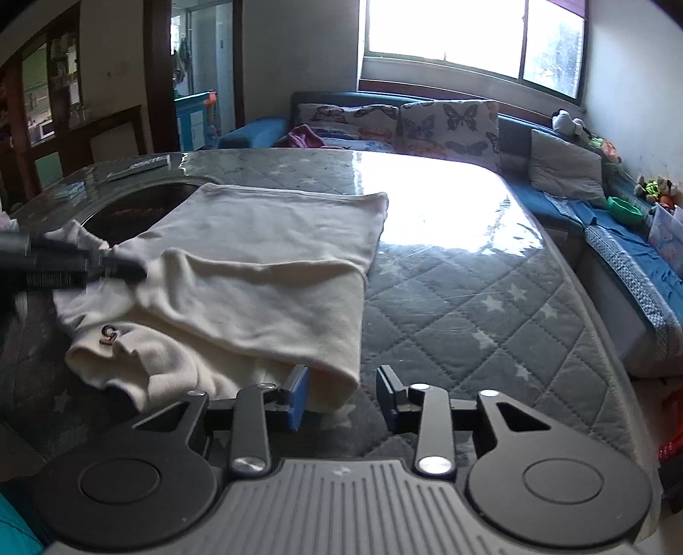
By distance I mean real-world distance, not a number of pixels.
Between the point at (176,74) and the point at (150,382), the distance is 395.1 cm.
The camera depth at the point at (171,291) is 24.4 cm.
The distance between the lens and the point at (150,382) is 15.9 cm.
